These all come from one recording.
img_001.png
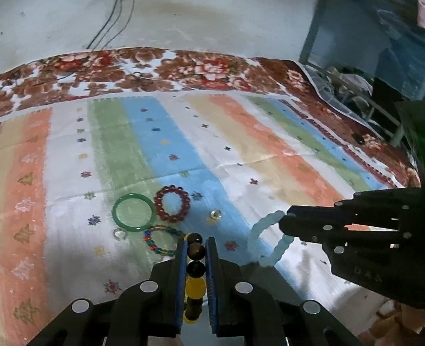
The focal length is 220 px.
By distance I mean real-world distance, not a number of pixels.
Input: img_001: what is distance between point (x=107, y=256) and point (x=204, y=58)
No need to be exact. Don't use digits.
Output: ninety-nine centimetres
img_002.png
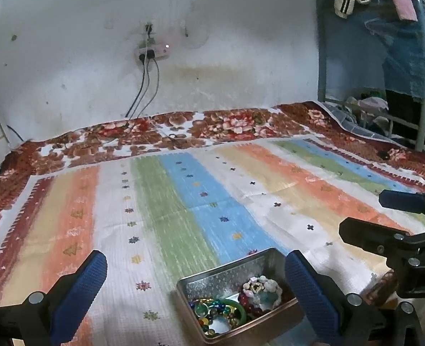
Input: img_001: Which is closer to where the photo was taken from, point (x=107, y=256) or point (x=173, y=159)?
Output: point (x=107, y=256)
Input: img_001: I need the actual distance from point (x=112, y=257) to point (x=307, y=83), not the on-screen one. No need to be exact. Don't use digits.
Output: one hundred thirty-seven centimetres
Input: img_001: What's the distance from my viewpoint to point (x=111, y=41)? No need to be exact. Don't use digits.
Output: eighty-five centimetres
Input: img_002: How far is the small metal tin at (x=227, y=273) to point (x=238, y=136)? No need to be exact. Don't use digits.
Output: eighty-eight centimetres
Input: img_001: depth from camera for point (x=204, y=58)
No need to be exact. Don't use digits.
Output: ninety-eight centimetres
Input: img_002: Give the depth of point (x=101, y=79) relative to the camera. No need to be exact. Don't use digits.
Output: one hundred two centimetres
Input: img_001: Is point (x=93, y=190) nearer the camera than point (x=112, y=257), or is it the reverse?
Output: point (x=112, y=257)
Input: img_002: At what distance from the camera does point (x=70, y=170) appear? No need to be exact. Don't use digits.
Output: seventy-one centimetres
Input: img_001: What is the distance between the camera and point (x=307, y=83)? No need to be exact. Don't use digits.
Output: one hundred twenty-one centimetres
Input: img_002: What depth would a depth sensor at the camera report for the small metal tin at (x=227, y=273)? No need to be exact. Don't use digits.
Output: twenty-six centimetres
